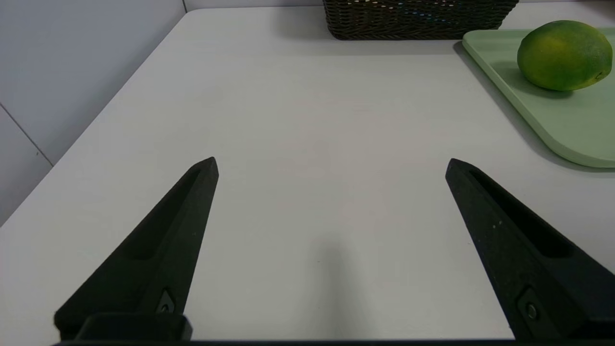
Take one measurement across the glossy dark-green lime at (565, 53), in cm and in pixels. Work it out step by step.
Real size ≈ 6.9 cm
Opposite edges: (565, 20), (565, 91)
Apparent size = 91 - 20 = 71 px
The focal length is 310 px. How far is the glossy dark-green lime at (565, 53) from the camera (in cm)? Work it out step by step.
Distance = focal length × real size / apparent size = 310 × 6.9 / 71 = 30.1 cm
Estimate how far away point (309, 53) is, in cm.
41.7
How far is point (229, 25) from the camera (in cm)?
49.9
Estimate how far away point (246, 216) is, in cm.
22.3
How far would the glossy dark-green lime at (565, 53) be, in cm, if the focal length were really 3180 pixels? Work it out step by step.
Distance = focal length × real size / apparent size = 3180 × 6.9 / 71 = 309.0 cm
